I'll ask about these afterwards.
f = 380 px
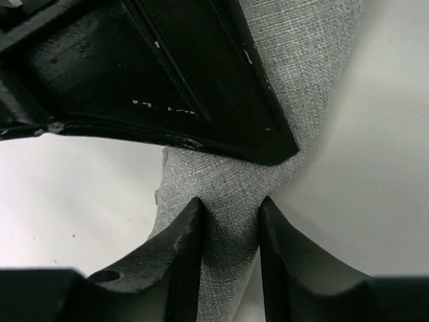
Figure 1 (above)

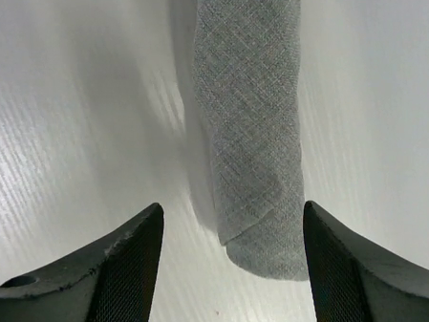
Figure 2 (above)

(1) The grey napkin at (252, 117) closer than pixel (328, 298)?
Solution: No.
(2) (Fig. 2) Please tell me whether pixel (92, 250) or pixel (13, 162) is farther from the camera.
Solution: Pixel (13, 162).
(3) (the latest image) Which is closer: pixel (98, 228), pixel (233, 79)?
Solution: Pixel (233, 79).
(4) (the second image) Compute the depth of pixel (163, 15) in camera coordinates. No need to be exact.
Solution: About 170 millimeters.
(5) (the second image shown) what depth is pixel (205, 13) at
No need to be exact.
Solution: About 154 millimeters.
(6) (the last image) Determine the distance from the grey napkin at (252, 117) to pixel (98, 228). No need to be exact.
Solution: About 91 millimeters.
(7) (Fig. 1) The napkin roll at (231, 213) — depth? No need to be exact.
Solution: About 138 millimeters.
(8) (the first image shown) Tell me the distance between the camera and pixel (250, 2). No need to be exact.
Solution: About 133 millimeters.
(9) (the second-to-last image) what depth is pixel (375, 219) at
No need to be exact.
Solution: About 133 millimeters.
